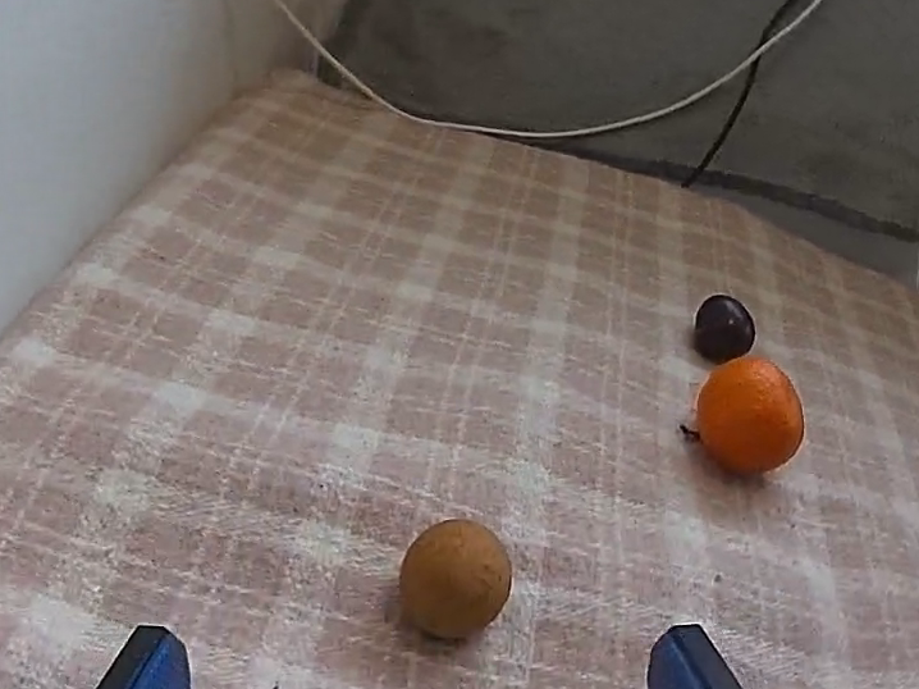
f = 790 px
In reality, the brown fruit is 25 millimetres wide.
The depth of the brown fruit is 169 millimetres.
